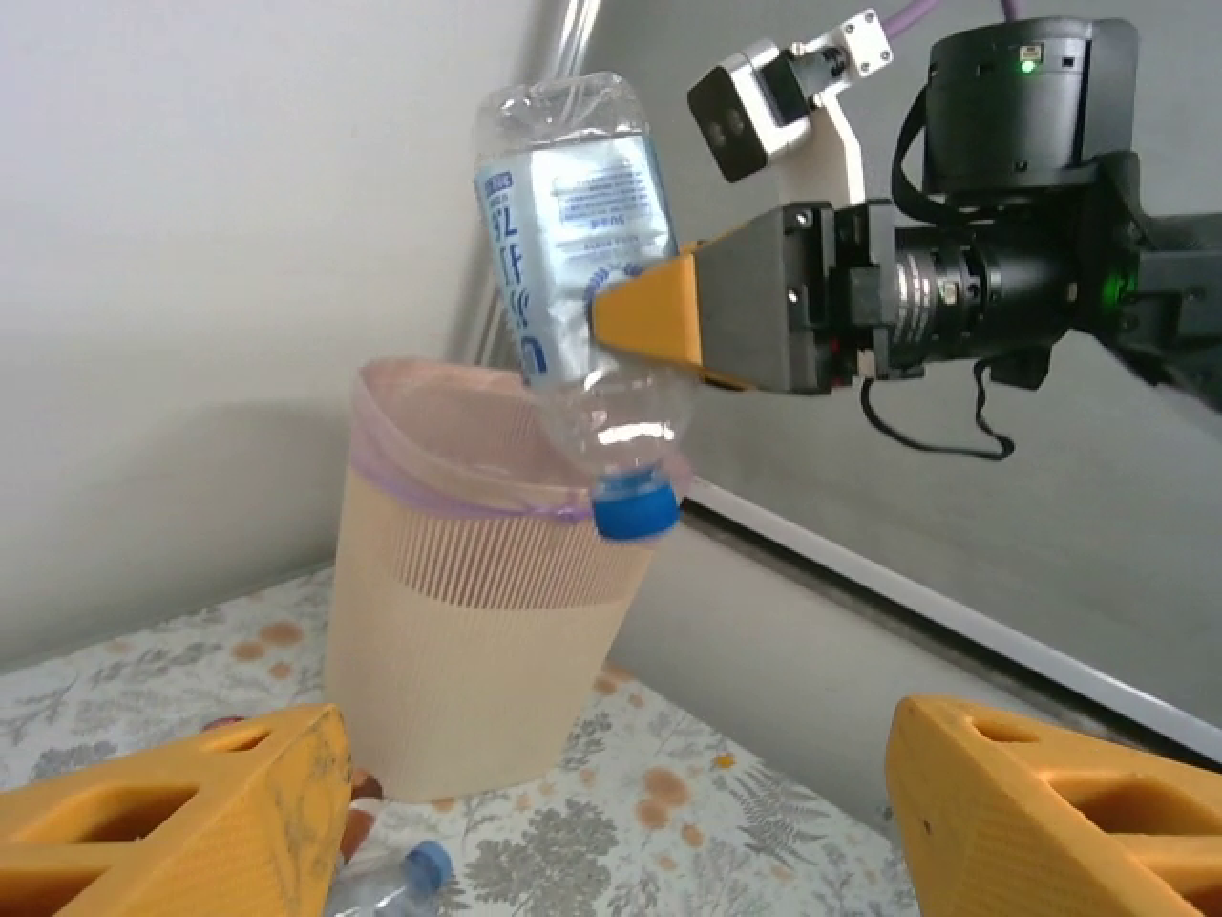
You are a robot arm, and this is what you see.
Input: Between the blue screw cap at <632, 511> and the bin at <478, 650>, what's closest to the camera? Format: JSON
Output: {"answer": "blue screw cap"}
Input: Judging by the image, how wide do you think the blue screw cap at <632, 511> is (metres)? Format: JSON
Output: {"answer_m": 0.032}
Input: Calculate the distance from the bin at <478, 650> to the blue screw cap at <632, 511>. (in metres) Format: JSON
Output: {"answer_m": 0.307}
